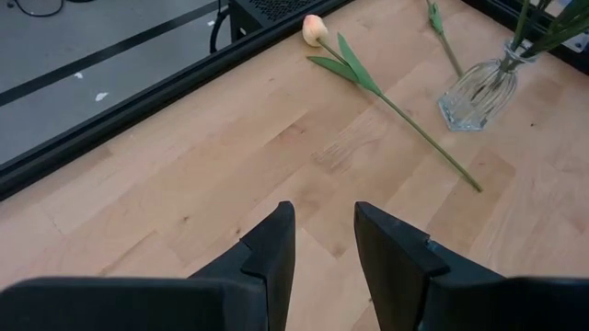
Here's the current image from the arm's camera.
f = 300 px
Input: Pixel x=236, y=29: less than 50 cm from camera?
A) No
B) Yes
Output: A)
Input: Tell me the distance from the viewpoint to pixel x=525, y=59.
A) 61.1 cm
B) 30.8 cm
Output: B)
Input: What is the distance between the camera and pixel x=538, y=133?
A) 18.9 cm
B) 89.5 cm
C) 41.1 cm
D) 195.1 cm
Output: C)
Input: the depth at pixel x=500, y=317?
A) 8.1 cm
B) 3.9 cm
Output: B)
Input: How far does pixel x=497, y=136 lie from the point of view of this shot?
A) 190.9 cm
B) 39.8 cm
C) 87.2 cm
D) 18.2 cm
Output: B)
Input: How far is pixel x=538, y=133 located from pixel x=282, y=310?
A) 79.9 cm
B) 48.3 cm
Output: B)
